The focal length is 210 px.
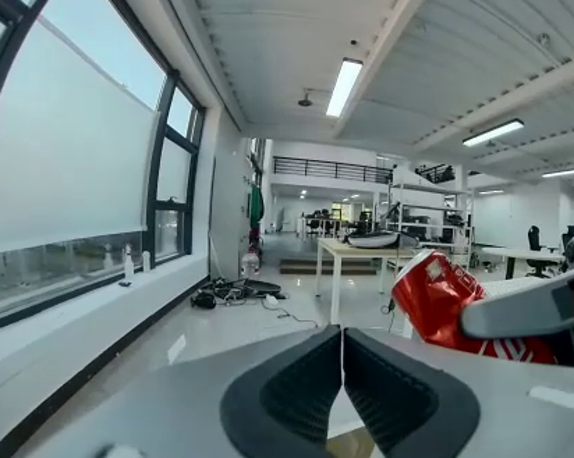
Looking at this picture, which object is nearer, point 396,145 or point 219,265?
point 219,265

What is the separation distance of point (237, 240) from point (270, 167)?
2850mm

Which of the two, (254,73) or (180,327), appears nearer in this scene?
(180,327)

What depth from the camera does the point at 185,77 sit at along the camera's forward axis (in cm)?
218.2

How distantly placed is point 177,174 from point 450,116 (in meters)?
4.213

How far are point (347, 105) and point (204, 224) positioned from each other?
2.678m

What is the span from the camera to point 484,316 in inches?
3.22

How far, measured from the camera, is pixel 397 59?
5.718 feet

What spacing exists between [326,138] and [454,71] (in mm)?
2618

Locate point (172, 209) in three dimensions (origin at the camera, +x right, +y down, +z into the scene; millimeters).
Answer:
(-1460, -239, 2620)

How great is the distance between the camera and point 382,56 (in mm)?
1572

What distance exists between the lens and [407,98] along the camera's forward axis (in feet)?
7.957

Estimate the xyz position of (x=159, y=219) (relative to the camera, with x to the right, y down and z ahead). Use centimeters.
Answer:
(-153.7, -11.2, 246.0)

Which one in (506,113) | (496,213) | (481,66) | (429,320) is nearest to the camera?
(429,320)

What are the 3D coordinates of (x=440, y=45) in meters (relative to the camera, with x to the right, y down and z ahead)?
(1.420, -1.905, 1.320)

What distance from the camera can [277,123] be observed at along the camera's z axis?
13.220 ft

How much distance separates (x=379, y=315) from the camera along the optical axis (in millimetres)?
1987

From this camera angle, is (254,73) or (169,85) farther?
(254,73)

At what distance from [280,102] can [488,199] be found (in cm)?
579.5

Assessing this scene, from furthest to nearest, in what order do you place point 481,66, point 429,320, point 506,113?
point 506,113
point 481,66
point 429,320

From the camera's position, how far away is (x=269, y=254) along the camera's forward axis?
519.7 cm

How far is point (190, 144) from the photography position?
2.757 meters

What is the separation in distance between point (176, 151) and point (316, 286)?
2.490 metres
